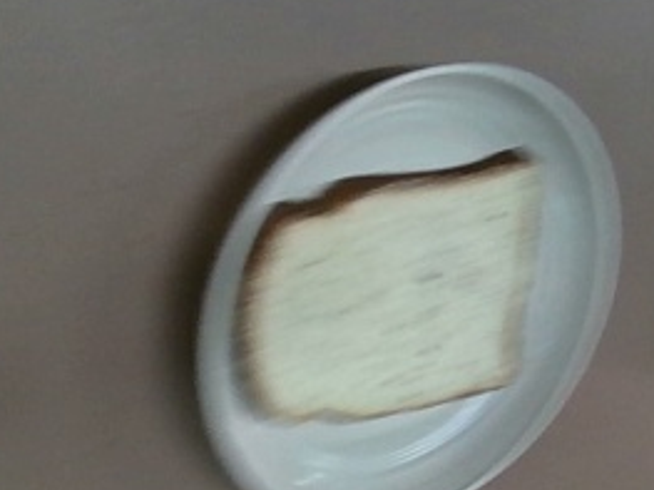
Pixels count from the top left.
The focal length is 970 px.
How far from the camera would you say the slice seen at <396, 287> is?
0.391 m or so.
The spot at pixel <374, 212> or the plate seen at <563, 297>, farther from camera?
The more distant is the plate seen at <563, 297>.
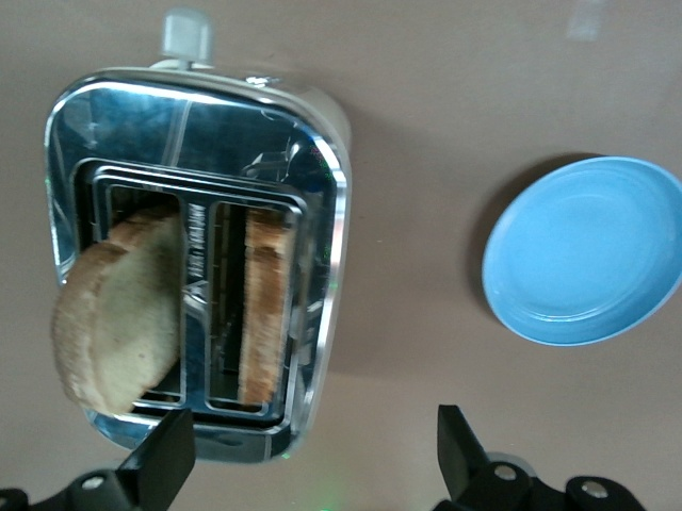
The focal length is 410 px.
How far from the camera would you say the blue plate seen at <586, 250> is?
0.408 m or so.
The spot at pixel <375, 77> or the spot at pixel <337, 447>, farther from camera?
The more distant is the spot at pixel <337, 447>.
